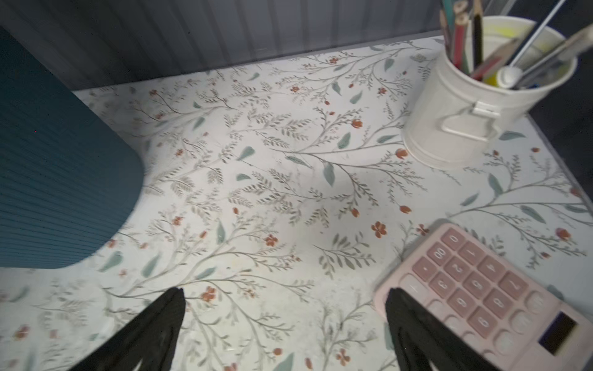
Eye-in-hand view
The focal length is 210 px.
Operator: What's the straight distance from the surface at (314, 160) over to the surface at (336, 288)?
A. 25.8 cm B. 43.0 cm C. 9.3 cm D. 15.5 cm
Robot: D.
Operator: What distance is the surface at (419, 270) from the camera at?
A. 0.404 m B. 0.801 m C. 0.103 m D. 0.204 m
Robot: D.
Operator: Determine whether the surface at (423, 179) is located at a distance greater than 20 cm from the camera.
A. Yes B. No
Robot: A.
